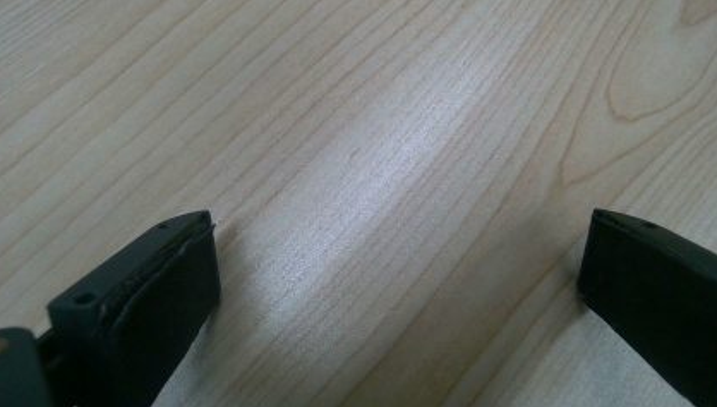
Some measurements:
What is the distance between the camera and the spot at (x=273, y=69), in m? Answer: 0.11 meters
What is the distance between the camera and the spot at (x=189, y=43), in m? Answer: 0.12 meters
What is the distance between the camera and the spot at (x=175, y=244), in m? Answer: 0.07 meters
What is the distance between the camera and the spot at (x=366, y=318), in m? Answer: 0.09 meters
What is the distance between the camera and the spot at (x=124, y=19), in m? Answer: 0.12 meters
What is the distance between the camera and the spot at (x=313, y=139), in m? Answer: 0.11 meters
